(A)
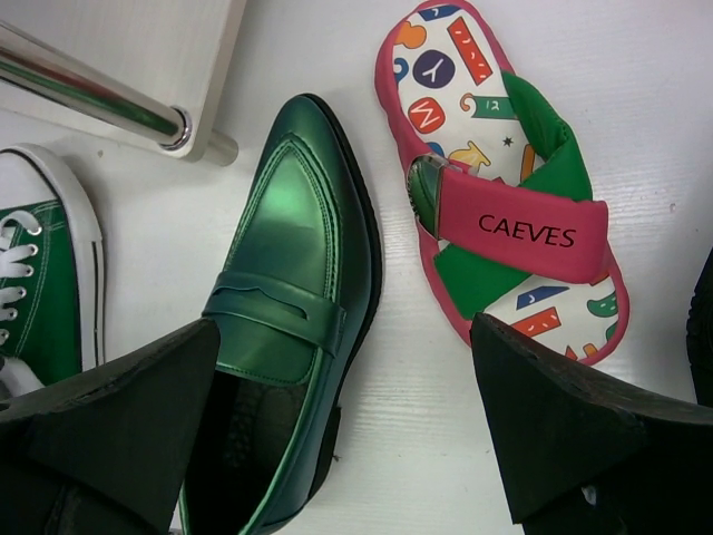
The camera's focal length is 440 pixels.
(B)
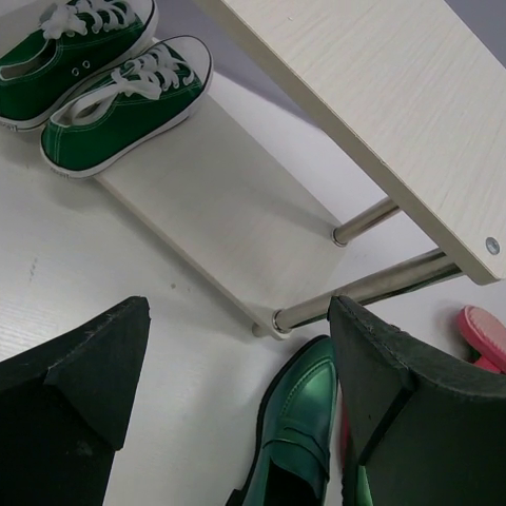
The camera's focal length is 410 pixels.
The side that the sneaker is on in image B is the left.
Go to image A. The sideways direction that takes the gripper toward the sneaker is left.
